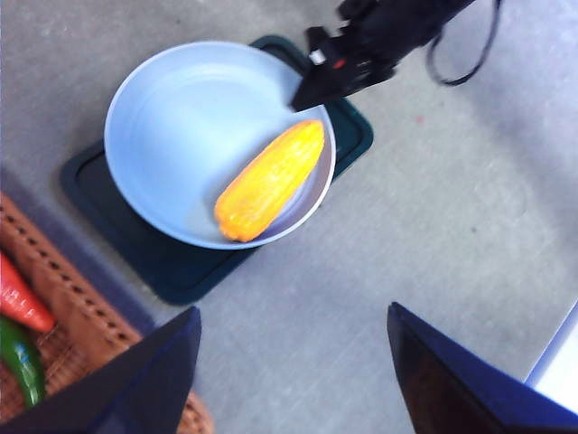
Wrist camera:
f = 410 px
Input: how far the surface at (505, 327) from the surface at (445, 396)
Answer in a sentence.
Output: The distance from the surface at (505, 327) to the surface at (445, 396) is 14.8in.
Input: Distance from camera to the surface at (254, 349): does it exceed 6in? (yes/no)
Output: yes
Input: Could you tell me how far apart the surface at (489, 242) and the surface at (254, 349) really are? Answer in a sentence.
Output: In the real scene, the surface at (489, 242) and the surface at (254, 349) are separated by 10.5in, point to point.
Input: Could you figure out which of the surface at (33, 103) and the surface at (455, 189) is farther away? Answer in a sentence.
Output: Of the surface at (33, 103) and the surface at (455, 189), the more distant from the viewpoint is the surface at (455, 189).
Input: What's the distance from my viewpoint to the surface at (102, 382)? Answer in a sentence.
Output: The camera is separated from the surface at (102, 382) by 3.2in.
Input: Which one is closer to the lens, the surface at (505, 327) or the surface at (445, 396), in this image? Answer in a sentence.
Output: In this photo, of the surface at (505, 327) and the surface at (445, 396), the one closer to the camera is the surface at (445, 396).
